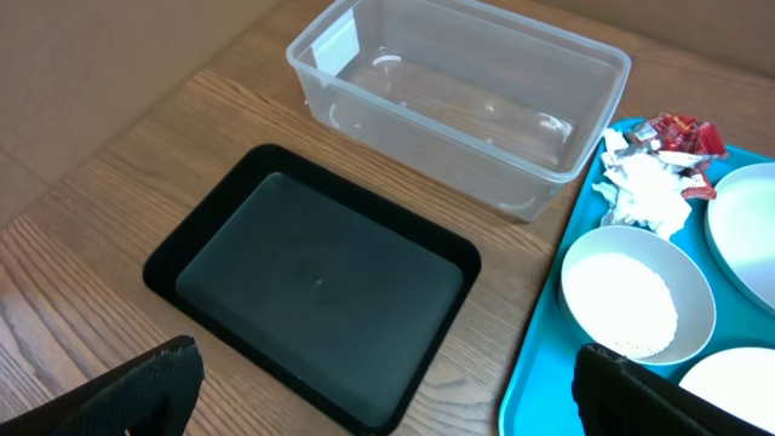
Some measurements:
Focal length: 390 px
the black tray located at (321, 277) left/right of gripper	left
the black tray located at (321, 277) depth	39 cm
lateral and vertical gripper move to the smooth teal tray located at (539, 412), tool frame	right: 13 cm / down: 22 cm
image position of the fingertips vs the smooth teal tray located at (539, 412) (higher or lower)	higher
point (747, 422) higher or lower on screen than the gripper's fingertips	lower
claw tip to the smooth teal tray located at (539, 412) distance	29 cm
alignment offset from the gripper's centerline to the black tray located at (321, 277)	left: 7 cm / down: 15 cm
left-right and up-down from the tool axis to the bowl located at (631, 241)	right: 22 cm / down: 10 cm
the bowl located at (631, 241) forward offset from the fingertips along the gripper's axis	24 cm
